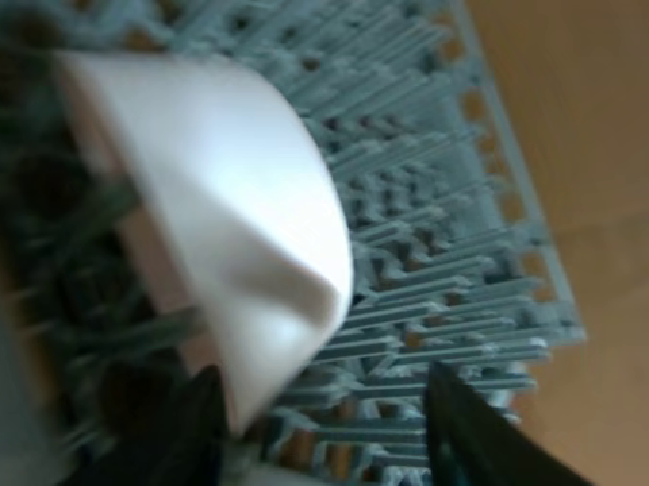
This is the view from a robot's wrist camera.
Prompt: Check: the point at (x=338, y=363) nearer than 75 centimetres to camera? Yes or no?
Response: yes

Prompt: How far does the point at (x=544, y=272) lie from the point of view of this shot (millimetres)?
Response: 489 millimetres

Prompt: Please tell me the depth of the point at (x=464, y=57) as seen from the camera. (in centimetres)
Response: 48.0 centimetres

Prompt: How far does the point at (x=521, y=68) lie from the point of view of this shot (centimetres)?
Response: 52.7 centimetres

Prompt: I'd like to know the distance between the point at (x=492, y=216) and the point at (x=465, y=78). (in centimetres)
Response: 15.6 centimetres

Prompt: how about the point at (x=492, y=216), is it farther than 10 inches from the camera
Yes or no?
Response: yes

